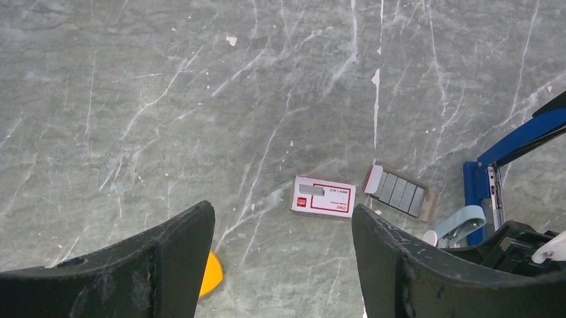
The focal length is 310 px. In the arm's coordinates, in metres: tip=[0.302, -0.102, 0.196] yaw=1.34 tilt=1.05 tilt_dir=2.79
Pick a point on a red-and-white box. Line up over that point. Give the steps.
Red-and-white box: at (323, 196)
Going straight down, the gripper lands at: (253, 213)
Offset right in the picture ≈ 0.073 m
Offset up in the picture ≈ 0.019 m
Picture right, in the arm's axes = (cos(yaw), sin(yaw)) = (cos(1.34), sin(1.34)) = (0.229, 0.973)
Picture up, in the arm's axes = (-sin(yaw), cos(yaw)) = (-0.973, 0.229)
Move = offset right × picture right + offset up × picture up = 0.073 × (0.229, 0.973) + 0.019 × (-0.973, 0.229) = (-0.002, 0.075) m
Goal = tip + move = (0.302, -0.102) + (-0.002, 0.075) = (0.300, -0.027) m
Distance to move = √((-0.002)² + 0.075²) = 0.075 m
Lined up already (within 0.02 m)? 0.075 ≥ 0.02, so no
